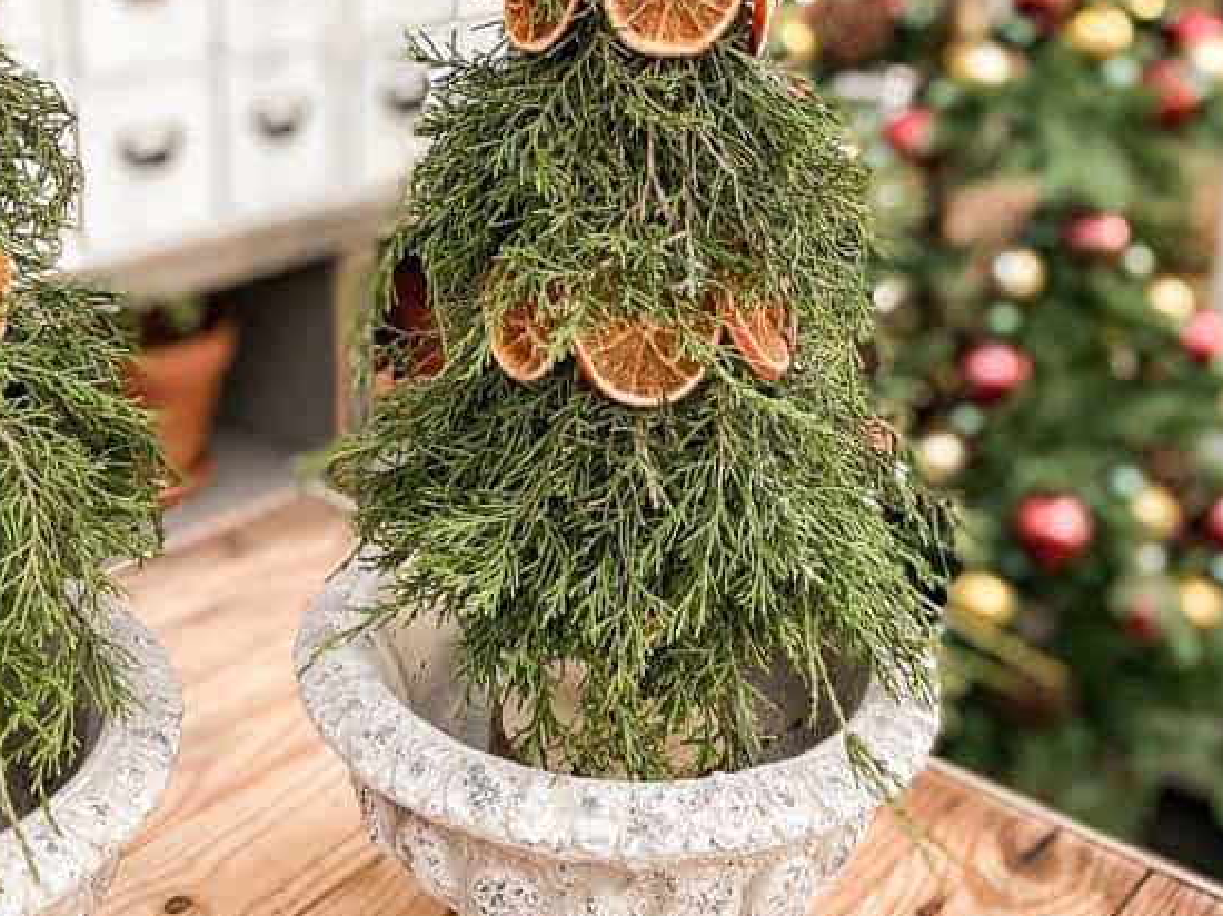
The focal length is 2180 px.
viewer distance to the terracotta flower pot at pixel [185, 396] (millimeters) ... 2188
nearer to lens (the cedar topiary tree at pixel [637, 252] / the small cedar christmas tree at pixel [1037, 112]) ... cedar topiary tree
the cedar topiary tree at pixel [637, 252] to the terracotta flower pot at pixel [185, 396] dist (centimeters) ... 137.7
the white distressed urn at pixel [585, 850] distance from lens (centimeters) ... 86.1
